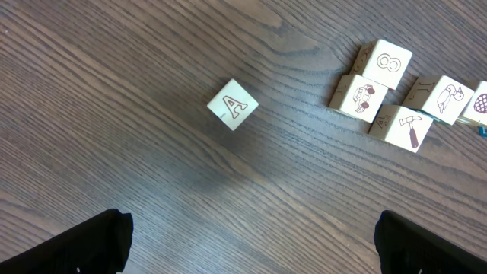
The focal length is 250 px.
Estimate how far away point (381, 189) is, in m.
0.239
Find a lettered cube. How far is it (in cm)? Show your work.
Position in the image: (474, 114)
Edge pixels: (472, 81), (472, 124)
Size in pixels = 124 - 81 = 43 px
Actual size ~ 3.4 cm
Distance = focal length * actual size / size in pixels = 250 * 3.4 / 43 = 19.8 cm
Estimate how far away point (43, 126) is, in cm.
22.6
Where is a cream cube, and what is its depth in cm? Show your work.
Position in the image: (359, 95)
Edge pixels: (337, 88), (379, 106)
Size in pixels = sqrt((379 - 337)**2 + (106 - 88)**2) = 46 px
Actual size ~ 3.6 cm
Distance = focal length * actual size / size in pixels = 250 * 3.6 / 46 = 19.6 cm
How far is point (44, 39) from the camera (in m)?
0.212
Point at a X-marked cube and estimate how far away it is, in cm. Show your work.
Position in the image: (232, 105)
Edge pixels: (219, 91), (246, 118)
Size in pixels = sqrt((246 - 219)**2 + (118 - 91)**2) = 38 px
Actual size ~ 3.0 cm
Distance = focal length * actual size / size in pixels = 250 * 3.0 / 38 = 19.7 cm
